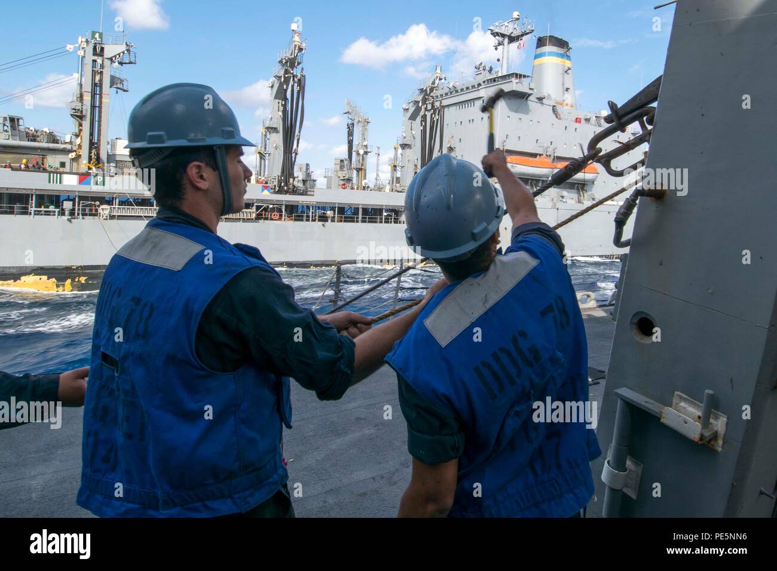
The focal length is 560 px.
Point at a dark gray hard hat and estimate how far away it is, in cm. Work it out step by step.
Location: (185, 126)
Endpoints: (132, 113), (255, 145)
Span in pixels = √((255 - 132)² + (145 - 113)²) = 127 px
Physical span ≈ 28.0 cm
Distance from the camera = focal length × physical span / span in pixels = 560 × 28.0 / 127 = 123.5 cm
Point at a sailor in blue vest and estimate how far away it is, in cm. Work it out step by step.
Location: (204, 338)
Endpoints: (201, 515), (204, 86)
Span in pixels = √((204 - 201)² + (515 - 86)²) = 429 px
Physical span ≈ 93.0 cm
Distance from the camera = focal length × physical span / span in pixels = 560 × 93.0 / 429 = 121.4 cm
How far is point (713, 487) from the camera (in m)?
1.264
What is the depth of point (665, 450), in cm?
129.4
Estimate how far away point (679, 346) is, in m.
1.278
